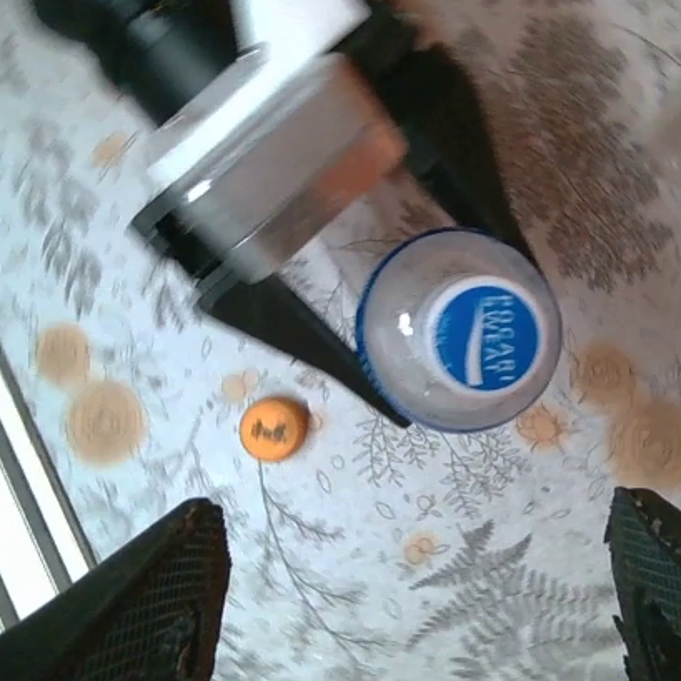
### Would shifting the orange cap located at (275,422) a little to the left in the picture bring it closer to the Pocari Sweat bottle located at (457,322) there?
No

### If a torch held at the camera lights two identical objects, which ends up lit more strongly, the orange cap located at (275,422) or the Pocari Sweat bottle located at (457,322)?
The Pocari Sweat bottle

### Sweeping the gripper from the image's right edge toward its left edge, which object does it meet first, the Pocari Sweat bottle located at (457,322) or the orange cap located at (275,422)?
The Pocari Sweat bottle

### If depth is the z coordinate along the optical axis, pointing away from the lens, is the depth of the Pocari Sweat bottle located at (457,322) higher than that of the orange cap located at (275,422)?
No

